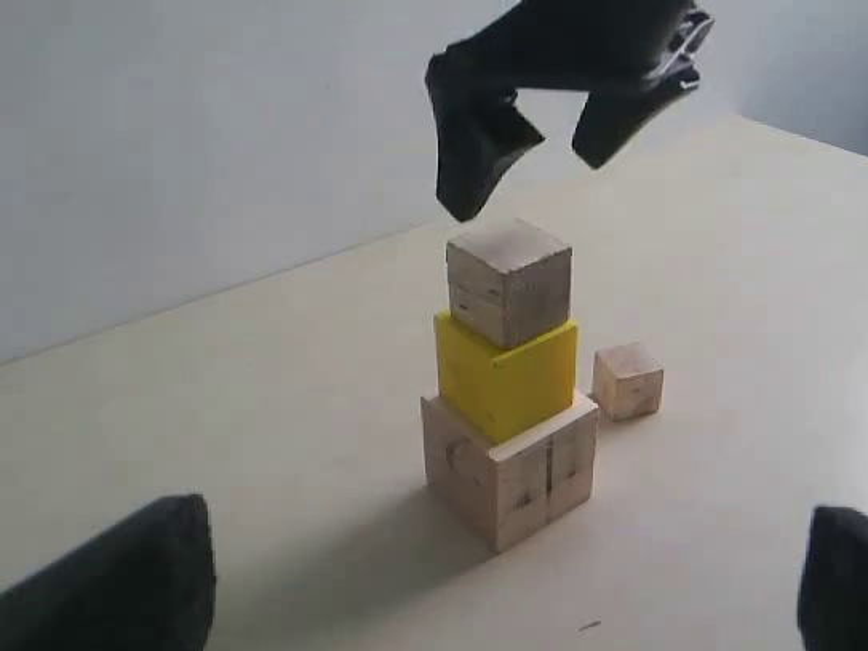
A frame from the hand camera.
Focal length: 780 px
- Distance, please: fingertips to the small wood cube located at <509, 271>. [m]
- about 0.291 meters
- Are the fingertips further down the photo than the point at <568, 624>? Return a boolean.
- false
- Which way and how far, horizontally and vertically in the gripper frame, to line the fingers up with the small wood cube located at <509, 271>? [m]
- left 0.001 meters; down 0.032 meters
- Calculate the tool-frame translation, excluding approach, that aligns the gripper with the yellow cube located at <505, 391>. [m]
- left 0.003 meters; down 0.102 meters
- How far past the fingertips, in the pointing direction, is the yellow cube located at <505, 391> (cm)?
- about 29.6 centimeters
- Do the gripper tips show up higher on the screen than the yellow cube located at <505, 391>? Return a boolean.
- false
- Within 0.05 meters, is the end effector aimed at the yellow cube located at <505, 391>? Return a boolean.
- false
